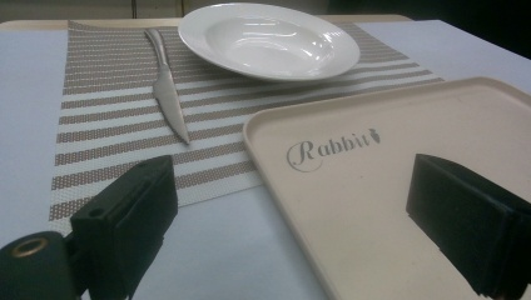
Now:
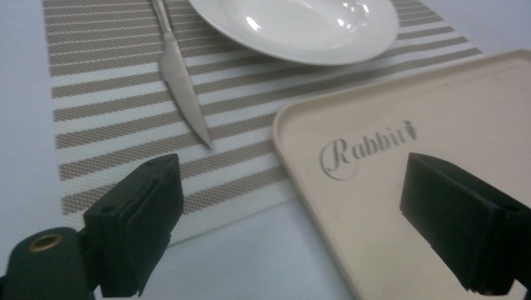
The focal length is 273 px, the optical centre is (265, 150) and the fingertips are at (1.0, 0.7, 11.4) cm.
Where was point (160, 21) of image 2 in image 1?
[159, 58]
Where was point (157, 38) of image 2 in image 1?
[155, 70]
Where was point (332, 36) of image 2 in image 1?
[304, 66]
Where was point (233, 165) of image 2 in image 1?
[207, 159]
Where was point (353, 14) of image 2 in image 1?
[322, 49]
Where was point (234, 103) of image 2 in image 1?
[214, 114]
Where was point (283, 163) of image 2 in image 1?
[253, 158]
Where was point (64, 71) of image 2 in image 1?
[74, 92]
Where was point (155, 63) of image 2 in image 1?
[151, 86]
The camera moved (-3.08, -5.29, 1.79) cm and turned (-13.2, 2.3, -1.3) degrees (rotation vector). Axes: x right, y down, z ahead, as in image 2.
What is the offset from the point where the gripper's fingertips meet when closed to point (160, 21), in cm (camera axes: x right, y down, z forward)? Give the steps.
In image 1: (159, 58)
Lens distortion: small
Corrected for the turn = (159, 58) rotated by (13.2, -2.3, 1.3) degrees = (136, -25)
Disparity in y = -25 - 21 = -46 px
Pixels from centre = -25 - 150 = -175 px
Depth = (focal length × move down - pixels from centre × move ahead) / disparity = (273 × (-5.29) - (-175) × 1.79) / (-46) = (-1444.17 - (-313.25)) / (-46) = -1130.92 / (-46) = 24.6 cm
Right of the camera ≈ -9.6 cm
Down from the camera ≈ -11.8 cm
From the fingertips = (right, down, depth) - fingertips = (-9.6, -11.8, 24.6) - (1.0, 0.7, 11.4) = (-10.6, -12.5, 13.2) cm
Is that point where the fingertips would close? no
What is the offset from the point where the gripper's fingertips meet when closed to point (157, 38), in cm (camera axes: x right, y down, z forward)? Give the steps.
In image 1: (155, 70)
Lens distortion: small
Corrected for the turn = (155, 70) rotated by (13.2, -2.3, 1.3) degrees = (132, -10)
Disparity in y = -10 - 38 = -48 px
Pixels from centre = -10 - 150 = -160 px
Depth = (focal length × move down - pixels from centre × move ahead) / disparity = (273 × (-5.29) - (-160) × 1.79) / (-48) = (-1444.17 - (-286.4)) / (-48) = -1157.77 / (-48) = 24.1 cm
Right of the camera ≈ -9.6 cm
Down from the camera ≈ -10.0 cm
From the fingertips = (right, down, depth) - fingertips = (-9.6, -10.0, 24.1) - (1.0, 0.7, 11.4) = (-10.6, -10.7, 12.7) cm
Is that point where the fingertips would close? no
